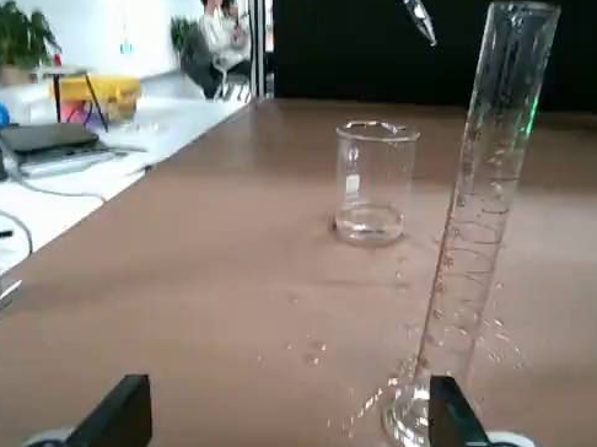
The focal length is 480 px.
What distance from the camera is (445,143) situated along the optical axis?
98.4 cm

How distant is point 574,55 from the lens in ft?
4.388

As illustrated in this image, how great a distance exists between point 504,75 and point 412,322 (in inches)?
9.91

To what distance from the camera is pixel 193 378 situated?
0.334 metres

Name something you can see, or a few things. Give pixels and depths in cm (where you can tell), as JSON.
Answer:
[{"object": "graduated cylinder", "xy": [482, 197], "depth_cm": 21.2}, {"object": "desk", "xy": [230, 296], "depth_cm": 43.2}, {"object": "beaker", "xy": [372, 181]}]

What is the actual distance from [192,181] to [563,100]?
1.195 meters

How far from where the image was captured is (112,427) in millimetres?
116

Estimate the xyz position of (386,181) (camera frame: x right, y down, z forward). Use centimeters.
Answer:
(9.9, -4.8, 53.5)

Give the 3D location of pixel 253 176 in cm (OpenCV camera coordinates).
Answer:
(-7.1, -7.5, 76.2)

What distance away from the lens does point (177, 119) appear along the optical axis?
1.175 m

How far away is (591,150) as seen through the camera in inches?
37.25

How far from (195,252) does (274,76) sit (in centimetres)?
104.4

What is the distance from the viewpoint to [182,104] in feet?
4.457

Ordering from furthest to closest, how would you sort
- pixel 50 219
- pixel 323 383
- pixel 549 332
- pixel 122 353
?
pixel 50 219, pixel 549 332, pixel 122 353, pixel 323 383

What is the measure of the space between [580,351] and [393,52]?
1193 millimetres

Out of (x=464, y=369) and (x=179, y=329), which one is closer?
(x=464, y=369)

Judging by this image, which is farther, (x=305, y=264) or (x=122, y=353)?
(x=305, y=264)

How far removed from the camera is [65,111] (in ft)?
3.385
